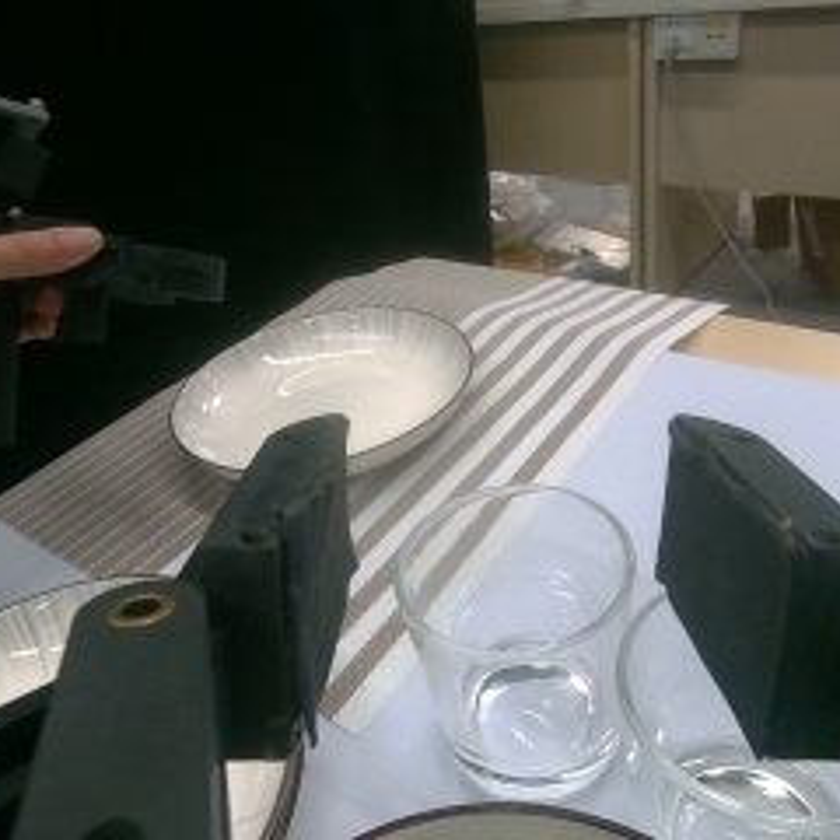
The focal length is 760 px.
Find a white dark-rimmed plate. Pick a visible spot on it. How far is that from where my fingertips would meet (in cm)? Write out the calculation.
Where the fingertips would meet: at (501, 466), depth ≈ 11.2 cm
White dark-rimmed plate: at (330, 383), depth ≈ 51.3 cm
Forward = object depth - fingertip depth = 51.3 - 11.2 = 40.1 cm
Right of the fingertips ≈ -8.3 cm
Down from the fingertips ≈ -3.2 cm
Distance = sqrt(forward^2 + right^2 + down^2) = sqrt(40.1^2 + (-8.3)^2 + (-3.2)^2) = 41.1 cm
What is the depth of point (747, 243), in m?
2.191
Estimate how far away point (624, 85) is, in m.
1.667
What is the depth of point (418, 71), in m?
1.443
